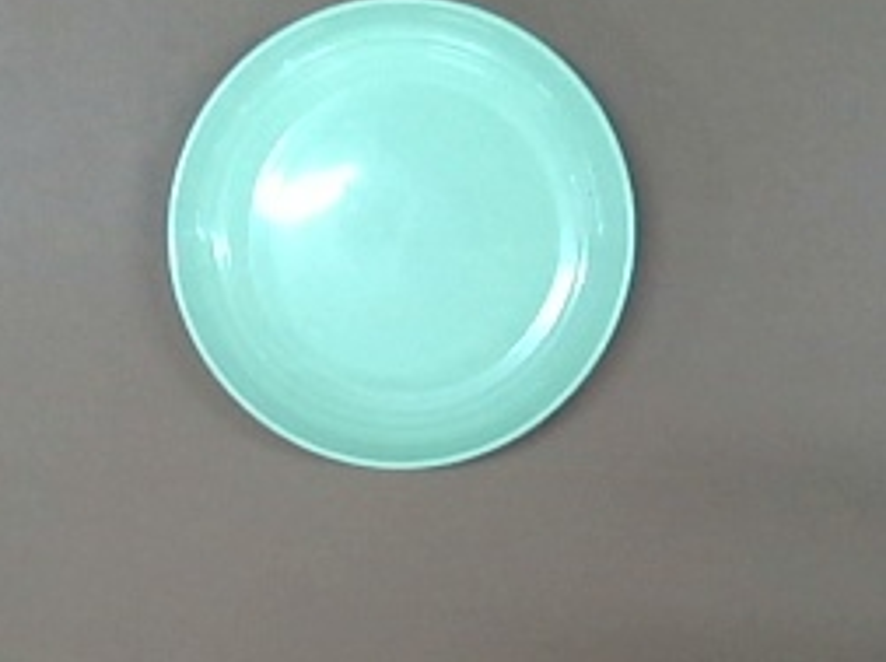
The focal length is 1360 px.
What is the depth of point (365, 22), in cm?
57.6
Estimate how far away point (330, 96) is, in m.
0.59
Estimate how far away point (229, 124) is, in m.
0.59
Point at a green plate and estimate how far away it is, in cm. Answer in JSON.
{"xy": [404, 229], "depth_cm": 60.0}
